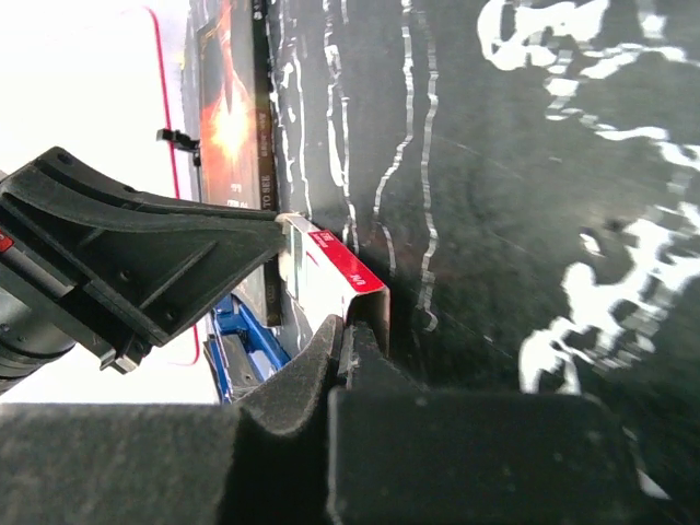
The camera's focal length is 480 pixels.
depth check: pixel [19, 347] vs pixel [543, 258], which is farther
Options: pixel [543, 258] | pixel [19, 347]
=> pixel [19, 347]
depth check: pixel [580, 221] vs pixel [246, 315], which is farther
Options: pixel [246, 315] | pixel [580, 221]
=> pixel [246, 315]
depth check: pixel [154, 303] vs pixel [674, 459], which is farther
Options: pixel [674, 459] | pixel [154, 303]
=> pixel [154, 303]
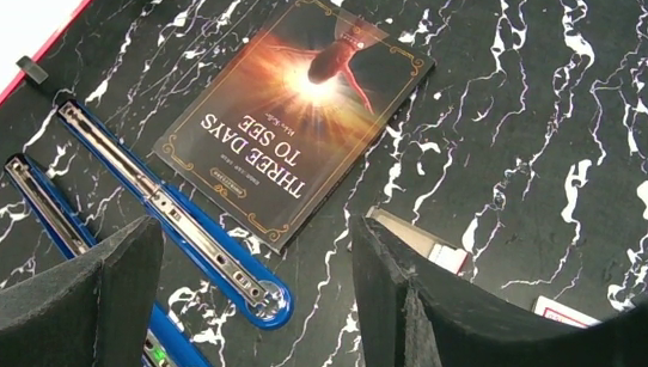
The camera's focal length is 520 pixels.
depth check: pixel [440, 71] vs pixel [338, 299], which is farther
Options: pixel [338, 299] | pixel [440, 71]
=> pixel [440, 71]
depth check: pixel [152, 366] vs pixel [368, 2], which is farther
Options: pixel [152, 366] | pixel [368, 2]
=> pixel [368, 2]
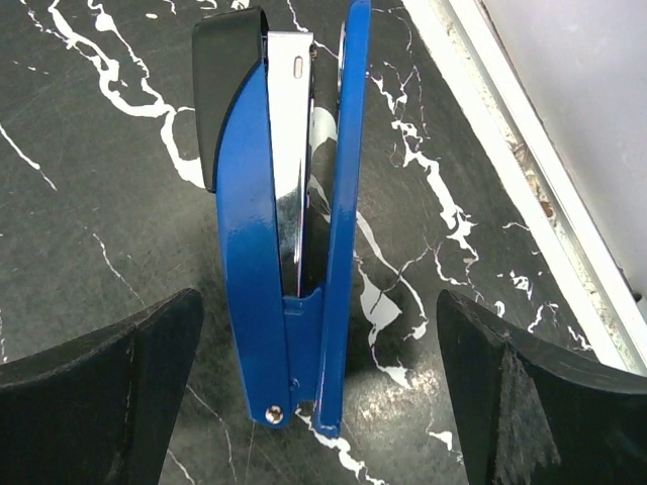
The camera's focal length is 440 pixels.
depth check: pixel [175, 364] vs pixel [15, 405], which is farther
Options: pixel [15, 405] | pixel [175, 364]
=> pixel [175, 364]
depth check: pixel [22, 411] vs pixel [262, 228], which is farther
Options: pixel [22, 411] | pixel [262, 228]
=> pixel [262, 228]
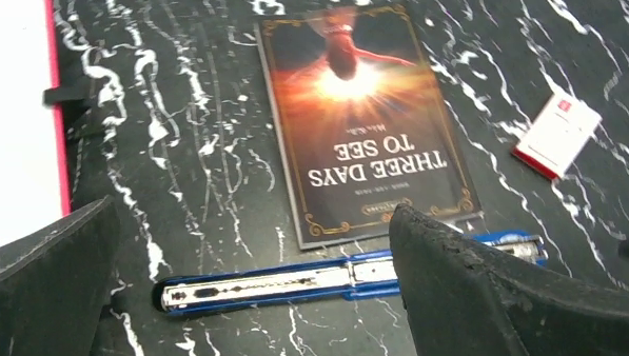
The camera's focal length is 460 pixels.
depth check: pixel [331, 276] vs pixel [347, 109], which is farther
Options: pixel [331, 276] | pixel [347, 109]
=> pixel [347, 109]
